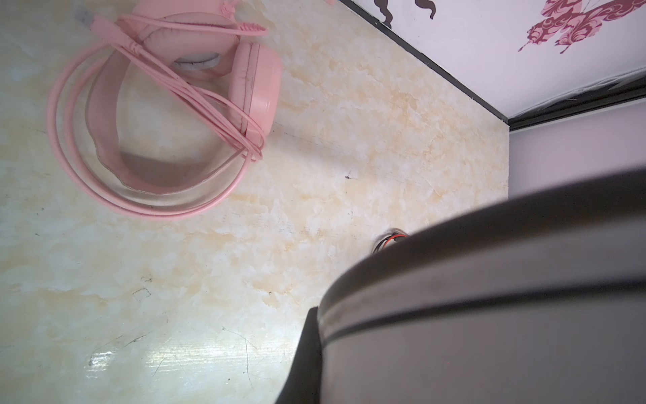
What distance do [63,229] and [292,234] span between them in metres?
0.238

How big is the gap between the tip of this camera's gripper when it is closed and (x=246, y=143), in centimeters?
19.0

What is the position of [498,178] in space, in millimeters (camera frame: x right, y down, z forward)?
(490, -35, 645)

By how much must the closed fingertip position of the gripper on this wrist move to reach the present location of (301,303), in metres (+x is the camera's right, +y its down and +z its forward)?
(-0.036, 0.104, 0.242)

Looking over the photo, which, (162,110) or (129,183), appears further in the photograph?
(162,110)

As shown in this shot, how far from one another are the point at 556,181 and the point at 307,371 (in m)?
0.869

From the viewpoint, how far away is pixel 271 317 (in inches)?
12.31

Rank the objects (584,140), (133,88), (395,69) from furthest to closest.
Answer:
(584,140), (395,69), (133,88)

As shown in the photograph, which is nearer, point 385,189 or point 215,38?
point 215,38

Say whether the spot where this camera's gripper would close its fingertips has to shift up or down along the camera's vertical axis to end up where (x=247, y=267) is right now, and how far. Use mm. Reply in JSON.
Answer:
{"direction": "down", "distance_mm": 43}

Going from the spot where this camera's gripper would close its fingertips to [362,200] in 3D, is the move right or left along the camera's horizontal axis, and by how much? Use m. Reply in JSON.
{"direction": "right", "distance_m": 0.066}

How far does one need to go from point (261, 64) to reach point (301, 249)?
232 mm

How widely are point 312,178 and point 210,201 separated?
0.149 meters

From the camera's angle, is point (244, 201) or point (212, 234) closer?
point (212, 234)

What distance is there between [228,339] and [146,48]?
0.307 meters

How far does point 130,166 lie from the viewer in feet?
0.818

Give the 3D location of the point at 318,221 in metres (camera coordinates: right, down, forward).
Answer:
(-0.013, 0.043, 0.357)

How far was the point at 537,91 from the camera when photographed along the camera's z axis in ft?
2.053

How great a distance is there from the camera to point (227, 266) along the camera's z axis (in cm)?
29.0

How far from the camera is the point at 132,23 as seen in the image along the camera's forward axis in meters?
0.197

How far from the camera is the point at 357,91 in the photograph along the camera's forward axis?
413 mm

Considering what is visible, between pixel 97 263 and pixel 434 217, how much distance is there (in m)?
0.542

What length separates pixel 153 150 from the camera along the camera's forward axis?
260mm

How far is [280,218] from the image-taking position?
12.92 inches

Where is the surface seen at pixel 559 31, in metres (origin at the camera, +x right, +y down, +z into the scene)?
(0.484, -0.311, 0.467)

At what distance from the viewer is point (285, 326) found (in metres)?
0.322

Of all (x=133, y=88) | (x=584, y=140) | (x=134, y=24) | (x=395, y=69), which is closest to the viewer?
(x=134, y=24)
